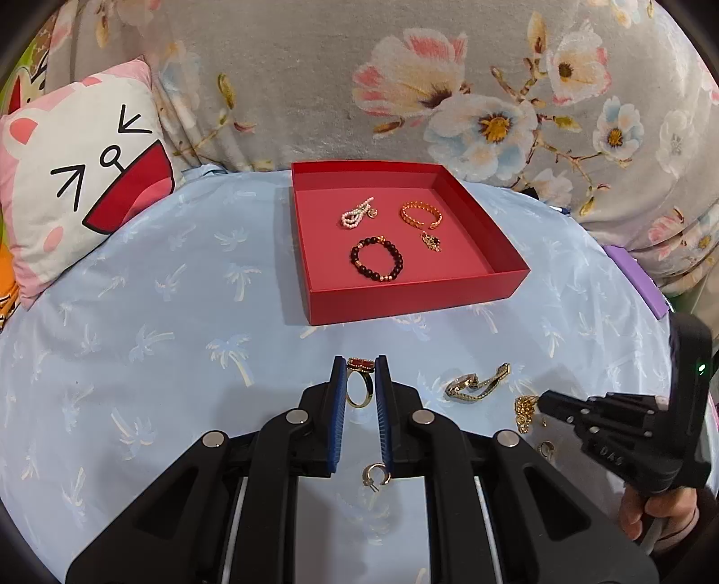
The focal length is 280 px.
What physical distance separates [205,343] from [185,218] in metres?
0.23

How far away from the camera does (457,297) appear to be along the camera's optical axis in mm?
269

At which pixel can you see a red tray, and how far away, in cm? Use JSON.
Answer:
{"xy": [418, 292], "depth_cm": 24.2}

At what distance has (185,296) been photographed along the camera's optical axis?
0.807ft

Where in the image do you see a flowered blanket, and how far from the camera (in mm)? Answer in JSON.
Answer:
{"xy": [450, 90], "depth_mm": 352}

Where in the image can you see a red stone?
(360, 382)

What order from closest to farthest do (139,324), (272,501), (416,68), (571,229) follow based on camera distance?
1. (272,501)
2. (139,324)
3. (416,68)
4. (571,229)

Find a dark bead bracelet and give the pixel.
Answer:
(376,259)

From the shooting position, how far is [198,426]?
160 millimetres

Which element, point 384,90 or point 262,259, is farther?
point 384,90

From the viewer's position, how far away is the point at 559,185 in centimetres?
47.1

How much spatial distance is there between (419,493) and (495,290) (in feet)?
0.72

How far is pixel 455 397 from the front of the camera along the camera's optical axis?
0.21 metres

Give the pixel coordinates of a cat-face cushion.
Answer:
(86,180)

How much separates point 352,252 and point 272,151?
29.9 cm

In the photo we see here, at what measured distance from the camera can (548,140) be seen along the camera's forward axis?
0.39m

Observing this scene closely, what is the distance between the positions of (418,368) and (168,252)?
0.32 metres

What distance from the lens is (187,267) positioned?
27.5 centimetres

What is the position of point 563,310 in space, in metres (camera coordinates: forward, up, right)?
(0.306, -0.026, 0.281)

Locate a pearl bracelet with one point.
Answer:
(357,214)

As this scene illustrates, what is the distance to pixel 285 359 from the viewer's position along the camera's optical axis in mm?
217

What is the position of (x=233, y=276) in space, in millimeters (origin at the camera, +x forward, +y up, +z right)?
(276, 17, -136)

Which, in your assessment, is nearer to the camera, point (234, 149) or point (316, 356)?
point (316, 356)
